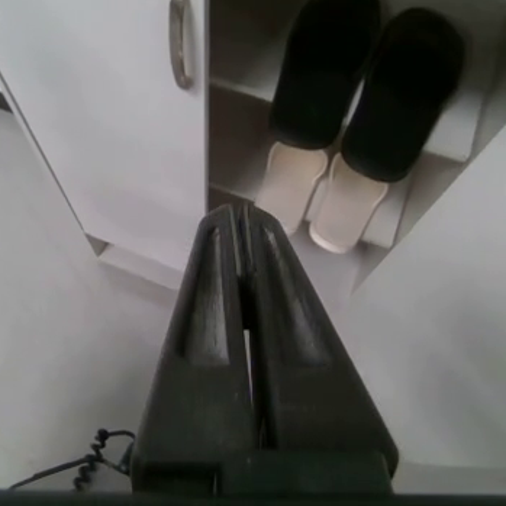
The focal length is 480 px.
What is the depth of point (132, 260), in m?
1.154
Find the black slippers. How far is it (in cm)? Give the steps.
Position in the image: (400, 103)
Edges: (277, 86), (421, 147)
Size in pixels = sqrt((421 - 277)^2 + (147 - 86)^2) = 156 px
True size ≈ 17.4 cm
Depth = focal length * true size / size in pixels = 480 * 17.4 / 156 = 53.5 cm
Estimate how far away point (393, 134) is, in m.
0.528
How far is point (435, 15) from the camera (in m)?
0.575
